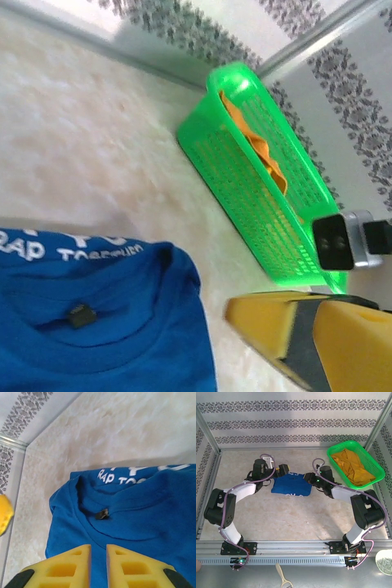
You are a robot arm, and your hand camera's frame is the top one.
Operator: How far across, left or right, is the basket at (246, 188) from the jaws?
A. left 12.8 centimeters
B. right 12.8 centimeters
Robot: B
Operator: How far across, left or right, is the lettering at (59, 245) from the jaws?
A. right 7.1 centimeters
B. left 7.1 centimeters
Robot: B
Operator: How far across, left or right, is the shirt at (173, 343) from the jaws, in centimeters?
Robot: Right 1.6 centimeters.
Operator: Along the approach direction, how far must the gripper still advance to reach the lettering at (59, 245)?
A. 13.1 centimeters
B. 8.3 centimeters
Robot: A
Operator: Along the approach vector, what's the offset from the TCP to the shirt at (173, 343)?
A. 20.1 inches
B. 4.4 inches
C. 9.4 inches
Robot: B
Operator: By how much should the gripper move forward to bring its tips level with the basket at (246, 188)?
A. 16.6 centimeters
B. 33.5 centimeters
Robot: B
